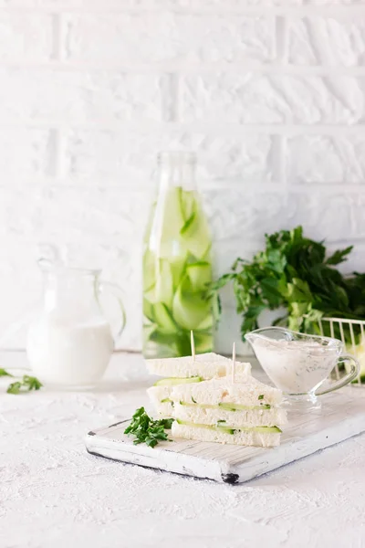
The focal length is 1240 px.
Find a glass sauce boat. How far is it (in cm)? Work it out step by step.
Position in the image: (300, 363)
Opposite edges: (245, 337), (348, 383)
Apparent size = sqrt((348 - 245)^2 + (383 - 337)^2) = 113 px
Real size: about 12.4 cm
Depth = focal length * real size / apparent size = 1240 * 12.4 / 113 = 136.1 cm
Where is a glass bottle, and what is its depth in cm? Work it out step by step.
Position in the image: (176, 264)
Opposite edges: (176, 355), (178, 152)
Apparent size = sqrt((178 - 176)^2 + (355 - 152)^2) = 203 px
Real size: about 26.6 cm
Depth = focal length * real size / apparent size = 1240 * 26.6 / 203 = 162.5 cm
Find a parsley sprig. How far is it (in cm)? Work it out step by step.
Position in the image: (148, 428)
Opposite edges: (129, 426), (169, 429)
Apparent size = sqrt((169 - 129)^2 + (429 - 426)^2) = 40 px
Real size: about 4.0 cm
Depth = focal length * real size / apparent size = 1240 * 4.0 / 40 = 124.0 cm
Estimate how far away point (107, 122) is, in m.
1.745
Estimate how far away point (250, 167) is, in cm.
171.8
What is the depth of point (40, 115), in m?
1.759
